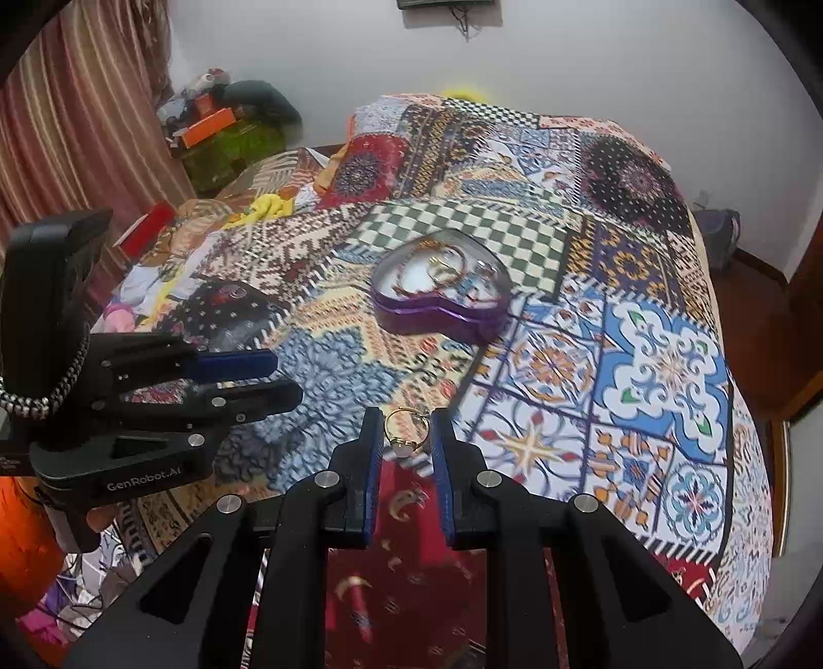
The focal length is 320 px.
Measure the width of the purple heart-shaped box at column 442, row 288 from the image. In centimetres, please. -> ~10.1 cm
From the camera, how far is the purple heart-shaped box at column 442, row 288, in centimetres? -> ~22.5 cm
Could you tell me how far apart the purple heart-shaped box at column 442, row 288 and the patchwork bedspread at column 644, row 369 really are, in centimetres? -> ~16.5 cm
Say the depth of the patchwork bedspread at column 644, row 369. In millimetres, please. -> ~182 mm
